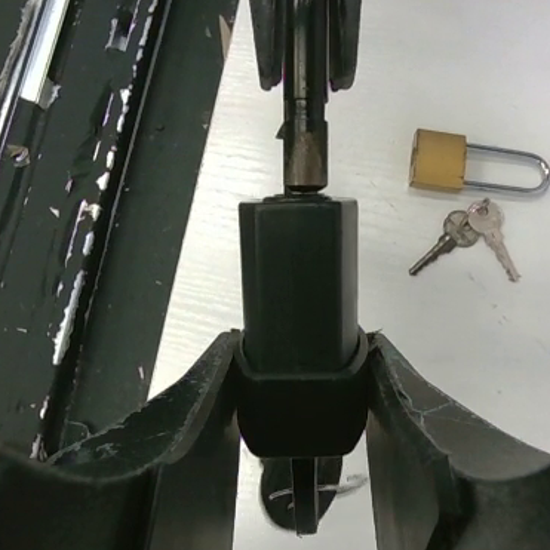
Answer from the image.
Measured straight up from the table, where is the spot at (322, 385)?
170 mm
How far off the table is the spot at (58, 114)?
0 mm
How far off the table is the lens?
286 mm
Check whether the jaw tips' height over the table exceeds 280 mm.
no
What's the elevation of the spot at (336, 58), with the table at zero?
173 mm
